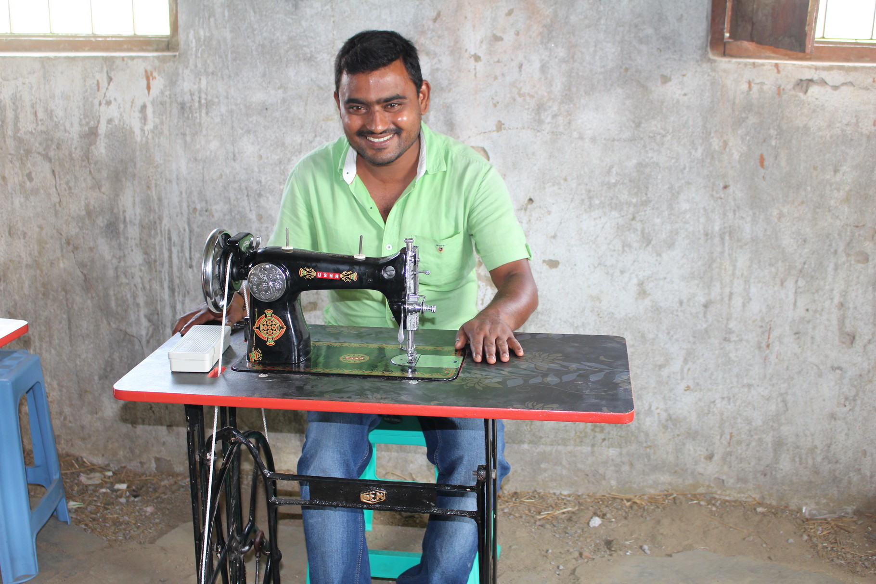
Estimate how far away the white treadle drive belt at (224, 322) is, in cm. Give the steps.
Edges: (230, 253), (220, 375)
Actual size ≈ 30.6 cm
Size in the image = sqrt((230 - 220)^2 + (375 - 253)^2) = 122 px
Focal length ≈ 740 px
Distance = focal length * actual size / size in the image = 740 * 30.6 / 122 = 185.6 cm
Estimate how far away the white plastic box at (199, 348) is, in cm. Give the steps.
Edges: (172, 348), (228, 347)
Actual size ≈ 13.7 cm
Size in the image = sqrt((228 - 172)^2 + (348 - 347)^2) = 56 px
Distance = focal length * actual size / size in the image = 740 * 13.7 / 56 = 181.0 cm
